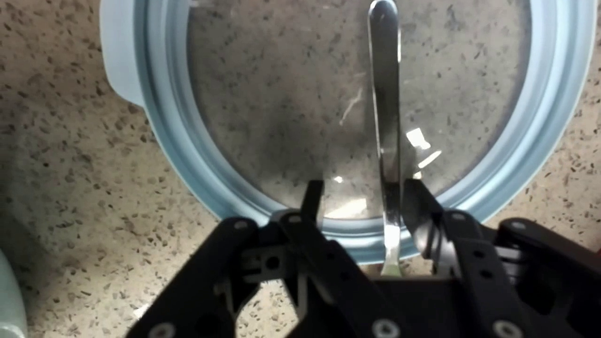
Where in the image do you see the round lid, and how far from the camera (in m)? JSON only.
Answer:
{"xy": [546, 93], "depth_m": 0.164}

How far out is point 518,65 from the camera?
0.538 feet

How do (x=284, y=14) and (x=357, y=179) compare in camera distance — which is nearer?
(x=284, y=14)

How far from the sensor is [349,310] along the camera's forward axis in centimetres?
7.5

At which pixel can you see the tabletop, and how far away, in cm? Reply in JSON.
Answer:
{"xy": [94, 196], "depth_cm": 16.2}

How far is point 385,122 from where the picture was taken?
16.2cm

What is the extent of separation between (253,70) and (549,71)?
0.454 feet

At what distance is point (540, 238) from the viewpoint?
0.371ft

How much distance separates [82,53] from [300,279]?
13.2 centimetres

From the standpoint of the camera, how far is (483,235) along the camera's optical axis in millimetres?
118

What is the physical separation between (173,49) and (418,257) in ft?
0.518

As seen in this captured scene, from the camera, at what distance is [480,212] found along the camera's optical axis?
174 mm

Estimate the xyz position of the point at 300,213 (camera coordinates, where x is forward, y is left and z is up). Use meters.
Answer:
(0.129, 0.001, -0.017)

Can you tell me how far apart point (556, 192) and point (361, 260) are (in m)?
0.110

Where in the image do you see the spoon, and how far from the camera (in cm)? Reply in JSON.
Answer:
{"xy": [388, 103], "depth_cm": 16.0}

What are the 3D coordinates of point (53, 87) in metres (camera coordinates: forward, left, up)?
(0.149, 0.108, 0.036)

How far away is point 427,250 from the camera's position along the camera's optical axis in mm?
149

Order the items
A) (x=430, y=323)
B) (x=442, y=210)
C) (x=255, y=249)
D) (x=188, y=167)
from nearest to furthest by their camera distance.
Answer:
1. (x=430, y=323)
2. (x=255, y=249)
3. (x=442, y=210)
4. (x=188, y=167)

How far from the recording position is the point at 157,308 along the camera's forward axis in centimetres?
8.4

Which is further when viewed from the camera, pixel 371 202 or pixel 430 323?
pixel 371 202
